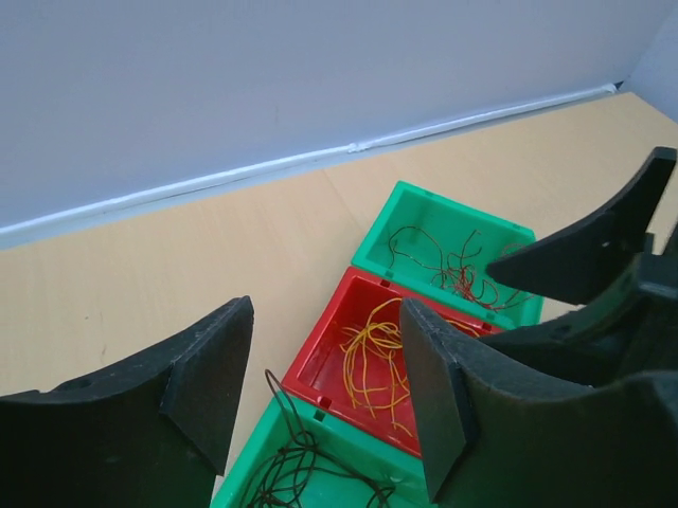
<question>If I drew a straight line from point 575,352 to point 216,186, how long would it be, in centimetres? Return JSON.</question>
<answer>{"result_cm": 45.4}</answer>
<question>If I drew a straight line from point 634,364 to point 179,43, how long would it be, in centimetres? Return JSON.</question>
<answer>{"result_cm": 42.4}</answer>
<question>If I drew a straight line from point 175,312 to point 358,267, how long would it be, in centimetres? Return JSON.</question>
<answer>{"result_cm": 18.8}</answer>
